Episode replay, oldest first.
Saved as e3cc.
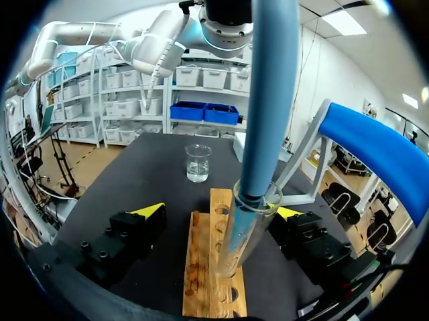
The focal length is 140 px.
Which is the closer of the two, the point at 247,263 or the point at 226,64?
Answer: Of the point at 247,263 and the point at 226,64, the camera is closer to the point at 247,263.
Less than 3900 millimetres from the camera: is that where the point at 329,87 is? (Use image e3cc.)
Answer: yes
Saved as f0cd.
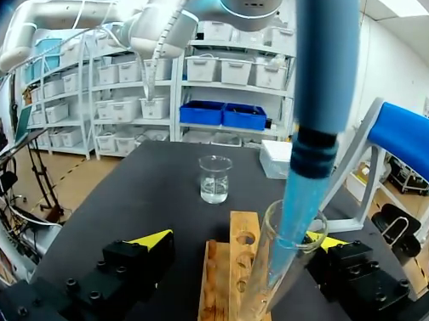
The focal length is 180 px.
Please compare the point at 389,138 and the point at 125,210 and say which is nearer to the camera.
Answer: Of the point at 125,210 and the point at 389,138, the one nearer the lens is the point at 389,138.
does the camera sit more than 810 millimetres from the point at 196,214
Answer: no
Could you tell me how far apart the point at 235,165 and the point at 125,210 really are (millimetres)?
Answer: The estimated distance from the point at 125,210 to the point at 235,165 is 327 millimetres.
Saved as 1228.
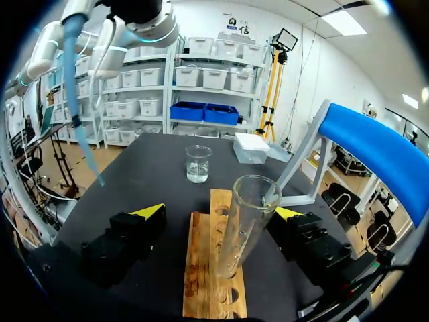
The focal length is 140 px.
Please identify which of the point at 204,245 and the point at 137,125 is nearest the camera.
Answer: In the comparison between the point at 204,245 and the point at 137,125, the closer to the camera is the point at 204,245.
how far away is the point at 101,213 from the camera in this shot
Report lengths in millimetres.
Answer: The range from the camera to the point at 101,213 is 215 millimetres.
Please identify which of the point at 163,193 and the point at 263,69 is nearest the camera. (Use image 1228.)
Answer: Comparing how far the point at 163,193 and the point at 263,69 are from the camera, the nearer is the point at 163,193.
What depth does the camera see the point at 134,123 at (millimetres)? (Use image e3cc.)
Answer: Measured from the camera, the point at 134,123 is 1955 millimetres away.
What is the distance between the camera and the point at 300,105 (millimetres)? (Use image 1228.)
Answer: The camera is separated from the point at 300,105 by 2132 millimetres.
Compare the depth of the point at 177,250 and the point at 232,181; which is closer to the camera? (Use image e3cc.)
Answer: Of the two, the point at 177,250 and the point at 232,181, the one nearest the camera is the point at 177,250.
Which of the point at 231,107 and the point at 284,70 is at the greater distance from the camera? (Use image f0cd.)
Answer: Looking at the point at 231,107 and the point at 284,70, the one further back is the point at 231,107.
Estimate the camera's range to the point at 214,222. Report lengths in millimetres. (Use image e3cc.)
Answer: The camera is separated from the point at 214,222 by 170 millimetres.
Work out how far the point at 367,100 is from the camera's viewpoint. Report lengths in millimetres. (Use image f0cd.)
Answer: The estimated depth of the point at 367,100 from the camera is 1848 millimetres.
